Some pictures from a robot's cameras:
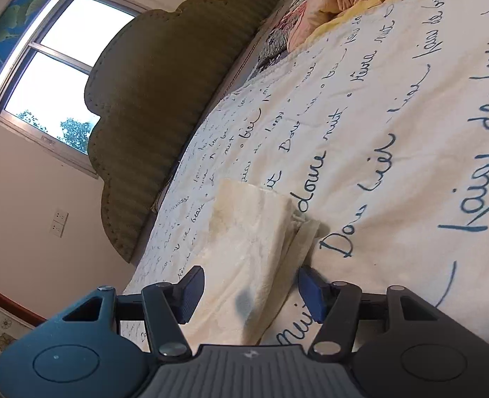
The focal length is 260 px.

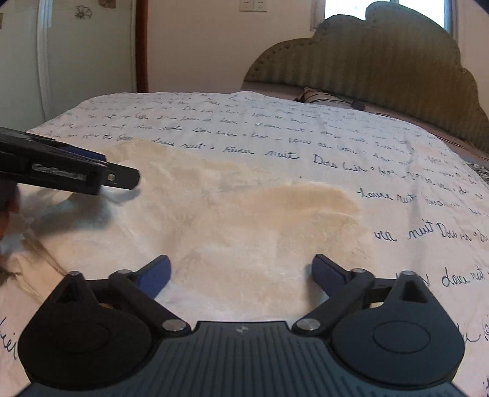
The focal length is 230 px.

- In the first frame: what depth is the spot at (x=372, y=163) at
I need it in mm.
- 148mm.
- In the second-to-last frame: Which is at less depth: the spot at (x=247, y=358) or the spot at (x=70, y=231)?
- The spot at (x=247, y=358).
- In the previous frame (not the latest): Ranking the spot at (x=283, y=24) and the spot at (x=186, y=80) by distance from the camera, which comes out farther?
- The spot at (x=186, y=80).
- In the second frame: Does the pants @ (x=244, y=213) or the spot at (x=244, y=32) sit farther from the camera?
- The spot at (x=244, y=32).
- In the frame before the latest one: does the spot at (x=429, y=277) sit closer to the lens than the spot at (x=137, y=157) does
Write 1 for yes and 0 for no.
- 1
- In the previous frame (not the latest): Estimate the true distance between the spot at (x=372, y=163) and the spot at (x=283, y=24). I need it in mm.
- 855mm.
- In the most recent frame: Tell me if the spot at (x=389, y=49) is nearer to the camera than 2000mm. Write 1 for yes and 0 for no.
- 1
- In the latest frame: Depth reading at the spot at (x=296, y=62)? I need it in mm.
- 1180mm.
